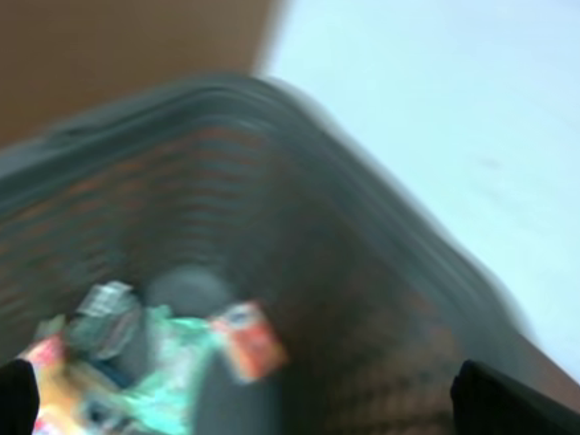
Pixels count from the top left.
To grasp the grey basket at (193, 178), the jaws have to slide left.
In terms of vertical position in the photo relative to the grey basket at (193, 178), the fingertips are further down.
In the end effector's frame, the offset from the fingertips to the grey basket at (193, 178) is 40 mm to the left, 42 mm down and 266 mm forward.
